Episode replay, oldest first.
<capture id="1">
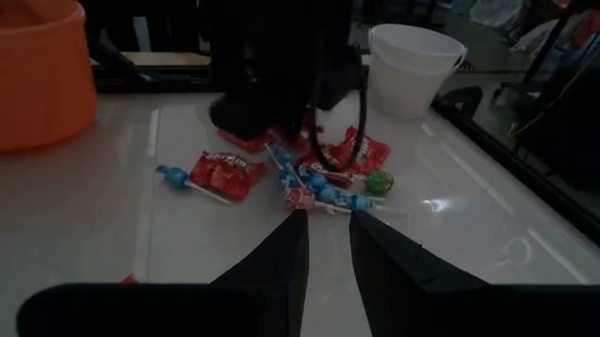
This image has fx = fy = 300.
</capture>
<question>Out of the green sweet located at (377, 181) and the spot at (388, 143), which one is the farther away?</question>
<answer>the spot at (388, 143)</answer>
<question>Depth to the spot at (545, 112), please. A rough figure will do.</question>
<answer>2.01 m</answer>
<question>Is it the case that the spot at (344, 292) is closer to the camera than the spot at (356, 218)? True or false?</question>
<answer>false</answer>
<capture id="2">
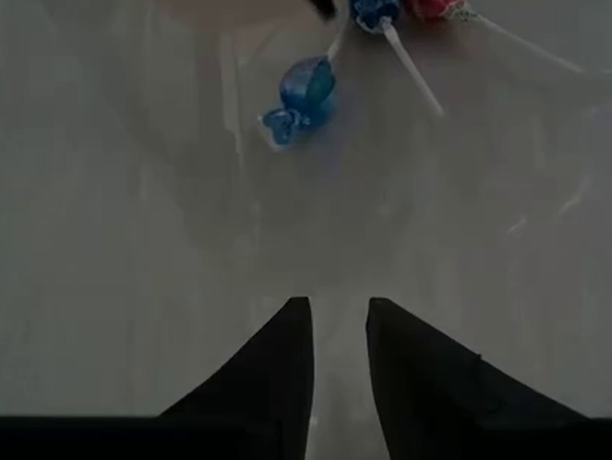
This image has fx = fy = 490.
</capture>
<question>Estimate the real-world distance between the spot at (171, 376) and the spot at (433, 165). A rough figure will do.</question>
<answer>0.10 m</answer>
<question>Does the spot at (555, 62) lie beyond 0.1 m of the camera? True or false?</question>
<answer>true</answer>
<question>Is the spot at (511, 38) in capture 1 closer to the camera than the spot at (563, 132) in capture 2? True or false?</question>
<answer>false</answer>
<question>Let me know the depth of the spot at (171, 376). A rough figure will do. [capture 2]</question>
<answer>0.14 m</answer>
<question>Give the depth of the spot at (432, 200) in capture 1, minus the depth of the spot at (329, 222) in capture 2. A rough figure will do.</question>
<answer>0.21 m</answer>
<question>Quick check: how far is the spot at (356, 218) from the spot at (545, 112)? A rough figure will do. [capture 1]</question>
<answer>2.53 m</answer>
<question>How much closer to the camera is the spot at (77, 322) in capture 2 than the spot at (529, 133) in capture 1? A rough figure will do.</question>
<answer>1.98 m</answer>
